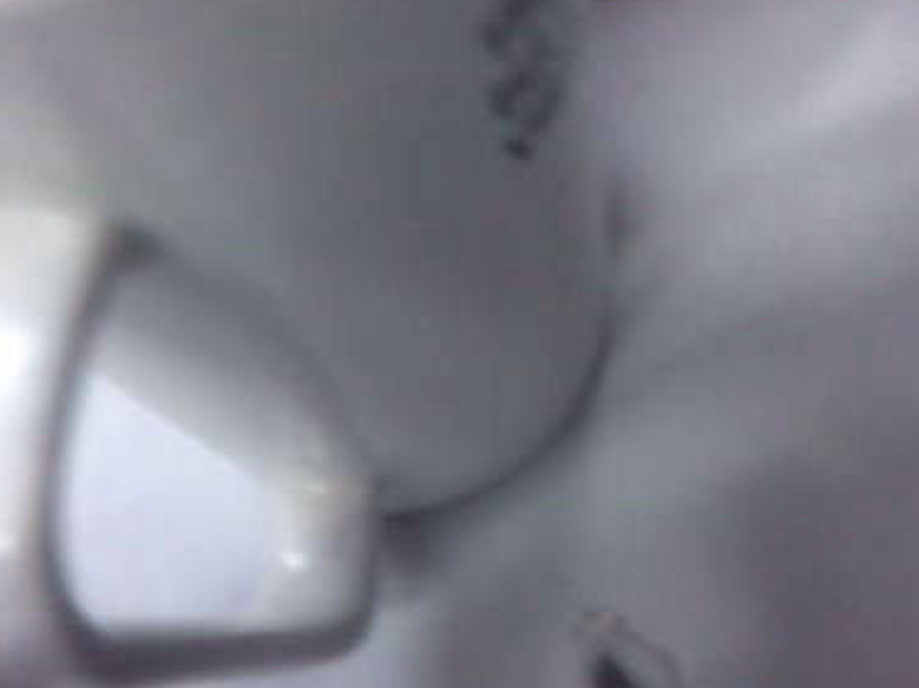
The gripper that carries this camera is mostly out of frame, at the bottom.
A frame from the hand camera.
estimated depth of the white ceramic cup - 7.9 cm.
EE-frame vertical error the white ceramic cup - 4.6 cm up.
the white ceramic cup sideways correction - 0.6 cm left.
